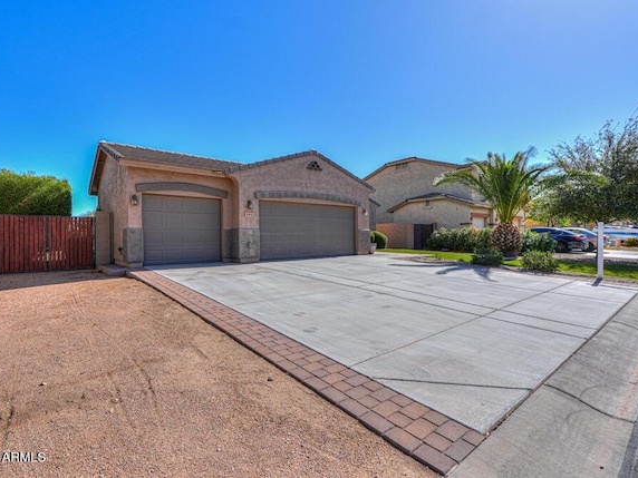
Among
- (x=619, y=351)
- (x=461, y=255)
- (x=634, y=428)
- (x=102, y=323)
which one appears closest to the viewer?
(x=634, y=428)

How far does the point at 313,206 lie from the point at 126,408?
13.5 m

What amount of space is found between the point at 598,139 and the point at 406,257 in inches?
463

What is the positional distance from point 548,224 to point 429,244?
19467 mm

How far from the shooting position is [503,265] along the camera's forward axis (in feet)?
40.5

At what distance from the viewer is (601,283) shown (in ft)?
28.9

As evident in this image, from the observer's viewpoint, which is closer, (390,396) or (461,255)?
(390,396)

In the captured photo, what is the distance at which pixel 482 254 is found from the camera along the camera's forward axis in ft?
41.6

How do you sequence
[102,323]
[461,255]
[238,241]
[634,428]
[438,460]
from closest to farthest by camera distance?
[438,460], [634,428], [102,323], [238,241], [461,255]

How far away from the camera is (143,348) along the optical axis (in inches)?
164

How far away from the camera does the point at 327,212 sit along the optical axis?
16.4m

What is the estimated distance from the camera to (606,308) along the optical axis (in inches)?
241

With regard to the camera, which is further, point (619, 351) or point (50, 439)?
point (619, 351)

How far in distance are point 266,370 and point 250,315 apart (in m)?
1.98

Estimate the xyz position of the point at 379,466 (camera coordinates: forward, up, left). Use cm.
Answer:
(215, -149, -40)

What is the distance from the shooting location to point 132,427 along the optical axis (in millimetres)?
2525

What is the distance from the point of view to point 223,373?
136 inches

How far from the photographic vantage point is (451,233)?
2187 cm

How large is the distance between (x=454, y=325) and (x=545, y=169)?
41.0 ft

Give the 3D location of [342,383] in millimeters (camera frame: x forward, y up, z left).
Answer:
(3193, -1410, -235)

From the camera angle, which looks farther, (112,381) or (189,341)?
(189,341)

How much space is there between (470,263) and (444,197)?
12.8m

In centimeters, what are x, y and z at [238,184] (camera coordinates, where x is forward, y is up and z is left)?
(1320, 219, 323)
